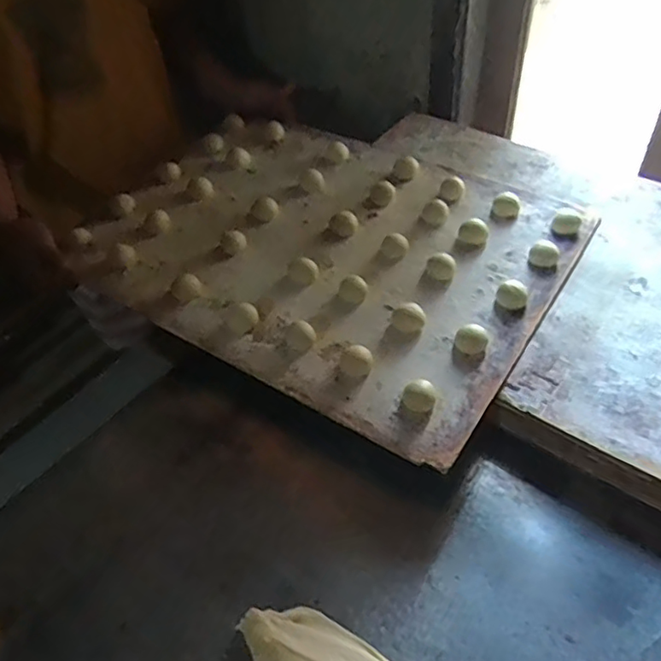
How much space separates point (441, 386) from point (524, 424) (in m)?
0.087

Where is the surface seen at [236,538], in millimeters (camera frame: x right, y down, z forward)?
(-90, 201, 569)

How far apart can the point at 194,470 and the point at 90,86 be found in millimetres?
680

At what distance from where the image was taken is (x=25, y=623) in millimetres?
512

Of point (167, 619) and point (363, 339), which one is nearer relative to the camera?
point (167, 619)

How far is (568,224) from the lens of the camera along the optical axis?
726 mm

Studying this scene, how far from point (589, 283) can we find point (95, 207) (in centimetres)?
84.2

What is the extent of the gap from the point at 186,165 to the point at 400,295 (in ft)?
1.427

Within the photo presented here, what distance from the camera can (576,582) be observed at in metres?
0.498

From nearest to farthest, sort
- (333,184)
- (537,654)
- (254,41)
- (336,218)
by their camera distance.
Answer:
(537,654)
(336,218)
(333,184)
(254,41)

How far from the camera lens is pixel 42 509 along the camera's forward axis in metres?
0.571

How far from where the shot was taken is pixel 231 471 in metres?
0.625

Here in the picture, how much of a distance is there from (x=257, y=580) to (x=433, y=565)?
15.9cm

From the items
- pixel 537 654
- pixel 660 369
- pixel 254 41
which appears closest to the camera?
pixel 537 654

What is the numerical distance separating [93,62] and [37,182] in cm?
23.2

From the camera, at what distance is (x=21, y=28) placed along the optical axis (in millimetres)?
882

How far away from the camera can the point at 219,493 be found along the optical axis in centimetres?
60.6

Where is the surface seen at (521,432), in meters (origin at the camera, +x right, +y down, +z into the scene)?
(0.189, 0.101, 0.584)

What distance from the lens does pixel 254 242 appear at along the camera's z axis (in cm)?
75.4

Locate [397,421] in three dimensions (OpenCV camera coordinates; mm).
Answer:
(64, 86, 559)

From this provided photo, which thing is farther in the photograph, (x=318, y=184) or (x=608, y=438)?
(x=318, y=184)

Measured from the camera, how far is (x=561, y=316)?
0.641m

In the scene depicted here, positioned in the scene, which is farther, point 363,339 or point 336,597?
point 363,339
